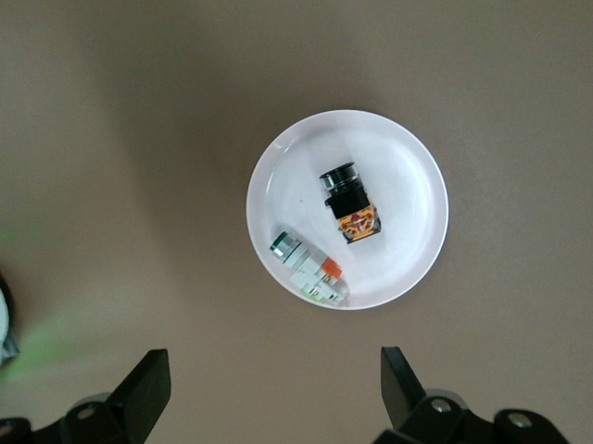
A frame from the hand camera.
Operator: Would you say the plate at (384, 264) is wider than 4 in?
Robot: Yes.
Operator: Looking at this photo, what's the depth of the plate at (384, 264)?
Robot: Estimated at 13.3 in.
